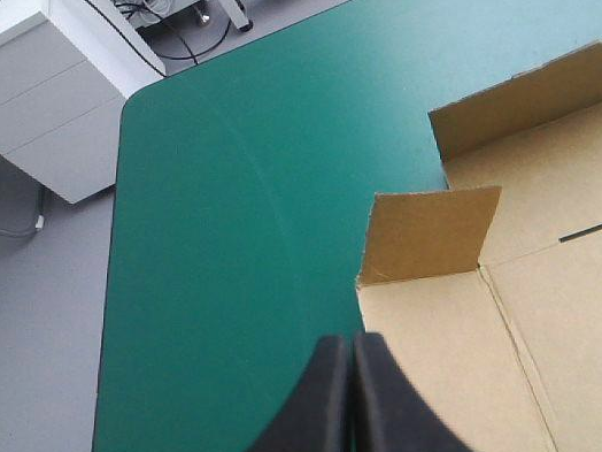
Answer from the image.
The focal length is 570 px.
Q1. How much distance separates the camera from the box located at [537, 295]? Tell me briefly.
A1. That's 40.9 centimeters.

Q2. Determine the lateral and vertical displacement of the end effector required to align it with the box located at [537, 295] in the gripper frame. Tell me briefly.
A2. Move the gripper 14.0 centimeters right and 11.8 centimeters down.

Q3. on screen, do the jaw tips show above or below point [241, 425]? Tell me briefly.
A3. The jaw tips appear above point [241, 425] in the image.

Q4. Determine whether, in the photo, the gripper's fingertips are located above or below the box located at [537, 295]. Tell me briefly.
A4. The gripper's fingertips appear below the box located at [537, 295] in the photo.

